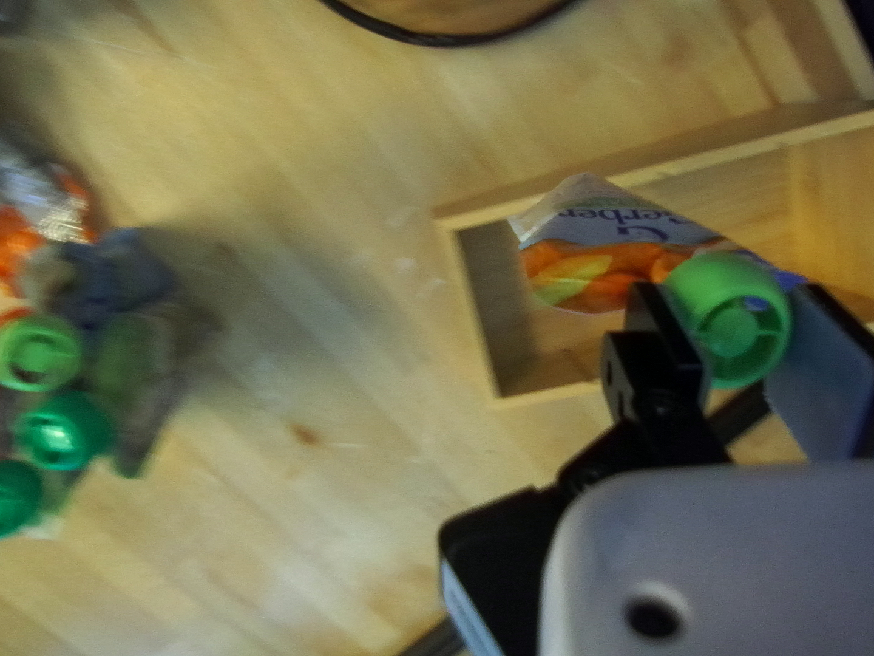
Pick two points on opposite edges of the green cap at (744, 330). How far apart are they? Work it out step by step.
Physical size ≈ 3.3 cm
Endpoints: (707, 252), (765, 375)
Size in the image = √((765 − 707)² + (375 − 252)²) = 136 px
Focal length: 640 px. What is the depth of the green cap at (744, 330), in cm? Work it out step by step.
Depth = focal length × physical size / size in the image = 640 × 3.3 / 136 = 15.5 cm
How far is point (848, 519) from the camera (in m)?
0.08
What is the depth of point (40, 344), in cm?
25.6
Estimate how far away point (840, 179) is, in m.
0.39
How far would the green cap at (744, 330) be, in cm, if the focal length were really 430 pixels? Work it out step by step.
Depth = focal length × physical size / size in the image = 430 × 3.3 / 136 = 10.4 cm
